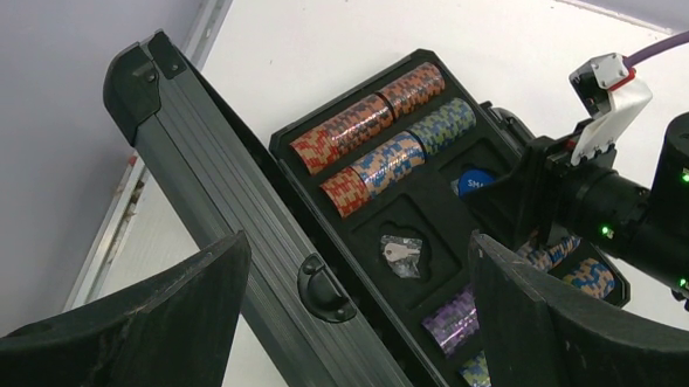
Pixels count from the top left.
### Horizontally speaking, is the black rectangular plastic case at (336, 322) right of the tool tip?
nope

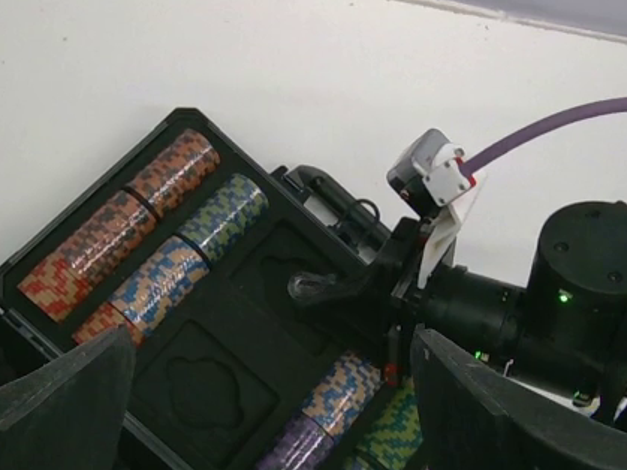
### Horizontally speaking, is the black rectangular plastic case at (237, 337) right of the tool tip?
nope

